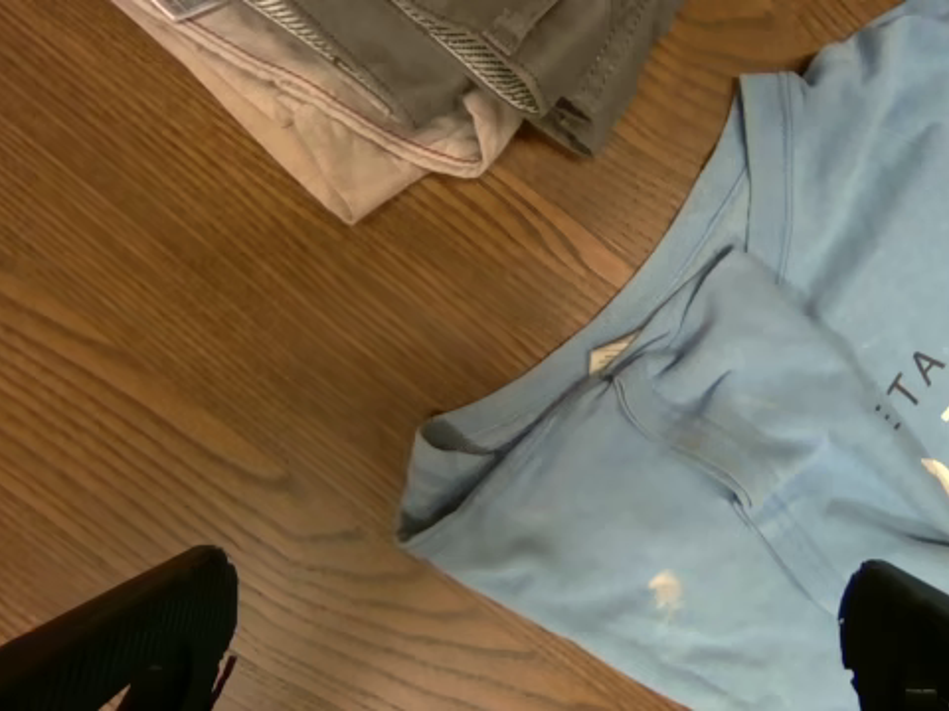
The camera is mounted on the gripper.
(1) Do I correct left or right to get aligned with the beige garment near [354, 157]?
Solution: left
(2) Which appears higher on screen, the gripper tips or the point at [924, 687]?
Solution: the gripper tips
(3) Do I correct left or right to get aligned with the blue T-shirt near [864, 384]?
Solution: right
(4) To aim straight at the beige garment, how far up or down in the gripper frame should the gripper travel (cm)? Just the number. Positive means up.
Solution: +3.3
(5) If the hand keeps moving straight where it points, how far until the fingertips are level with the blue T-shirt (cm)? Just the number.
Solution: 17.1
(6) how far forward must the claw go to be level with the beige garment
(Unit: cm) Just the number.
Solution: 18.6
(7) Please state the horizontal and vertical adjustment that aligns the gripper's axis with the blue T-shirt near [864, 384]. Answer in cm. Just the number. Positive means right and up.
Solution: (+13.8, -5.9)
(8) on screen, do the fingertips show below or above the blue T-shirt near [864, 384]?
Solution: below
